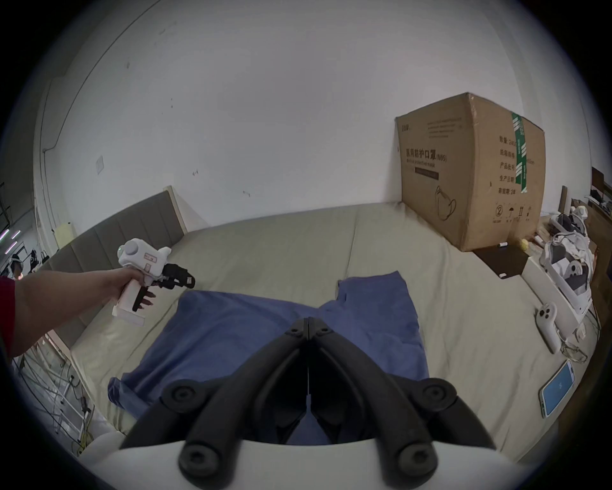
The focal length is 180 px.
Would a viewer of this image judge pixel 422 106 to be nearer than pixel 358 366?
No

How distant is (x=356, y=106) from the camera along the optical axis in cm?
76.6

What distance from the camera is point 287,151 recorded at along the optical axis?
3.018ft

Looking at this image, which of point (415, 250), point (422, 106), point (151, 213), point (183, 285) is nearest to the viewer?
point (183, 285)

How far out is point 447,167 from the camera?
0.464m

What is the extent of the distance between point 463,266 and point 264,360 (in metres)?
0.573

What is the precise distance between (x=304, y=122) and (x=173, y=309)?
3.380ft

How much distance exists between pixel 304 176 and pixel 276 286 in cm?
71.8

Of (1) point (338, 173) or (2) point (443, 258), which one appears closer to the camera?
(2) point (443, 258)

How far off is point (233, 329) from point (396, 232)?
2.032ft

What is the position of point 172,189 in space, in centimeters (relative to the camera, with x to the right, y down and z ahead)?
(-98.3, -41.1, 105.6)

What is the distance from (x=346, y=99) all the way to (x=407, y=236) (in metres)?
0.787

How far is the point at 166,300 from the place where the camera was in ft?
1.547

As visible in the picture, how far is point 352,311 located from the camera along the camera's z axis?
0.347 metres

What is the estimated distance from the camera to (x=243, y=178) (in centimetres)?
100.9

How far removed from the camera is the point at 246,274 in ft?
1.803

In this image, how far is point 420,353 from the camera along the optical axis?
0.753 ft

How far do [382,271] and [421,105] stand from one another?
102.6cm

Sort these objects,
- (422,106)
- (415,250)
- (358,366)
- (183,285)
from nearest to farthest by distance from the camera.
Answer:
(358,366)
(183,285)
(415,250)
(422,106)

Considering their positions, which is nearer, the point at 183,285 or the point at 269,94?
the point at 183,285

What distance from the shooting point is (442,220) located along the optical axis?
0.561m

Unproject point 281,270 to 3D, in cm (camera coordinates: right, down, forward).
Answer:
(-7.2, 7.7, 53.8)

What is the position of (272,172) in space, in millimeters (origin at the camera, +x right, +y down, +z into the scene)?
(-196, -420, 984)
